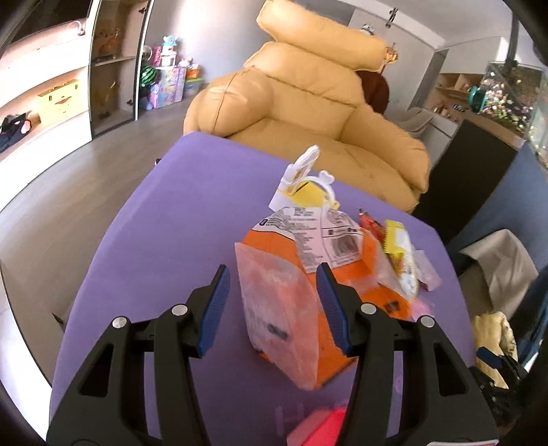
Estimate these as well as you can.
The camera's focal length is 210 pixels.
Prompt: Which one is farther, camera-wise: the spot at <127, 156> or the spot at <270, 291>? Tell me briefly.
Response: I'd go with the spot at <127, 156>.

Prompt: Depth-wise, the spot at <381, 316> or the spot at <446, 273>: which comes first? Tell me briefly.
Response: That's the spot at <381, 316>.

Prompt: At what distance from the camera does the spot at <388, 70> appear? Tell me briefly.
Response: I'd estimate 112.2 inches.

